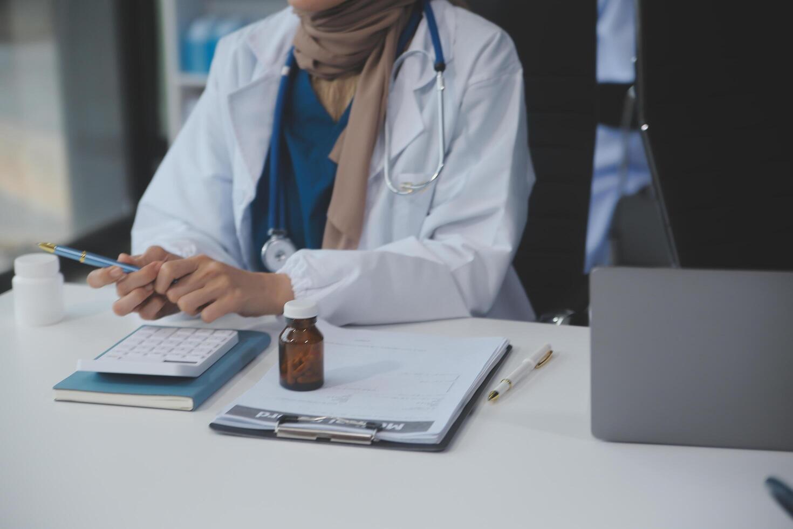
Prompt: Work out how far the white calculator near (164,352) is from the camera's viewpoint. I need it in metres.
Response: It's roughly 1.319 m from the lens.

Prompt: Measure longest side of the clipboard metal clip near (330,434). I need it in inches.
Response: Roughly 3.8 in.

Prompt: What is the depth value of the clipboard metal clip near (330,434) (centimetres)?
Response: About 117.4 cm.

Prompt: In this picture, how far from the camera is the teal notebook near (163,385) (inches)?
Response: Estimated at 50.0 in.

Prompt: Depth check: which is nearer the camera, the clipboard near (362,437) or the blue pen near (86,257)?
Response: Should be the clipboard.

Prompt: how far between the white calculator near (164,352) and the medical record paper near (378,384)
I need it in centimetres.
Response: roughly 23.1 cm

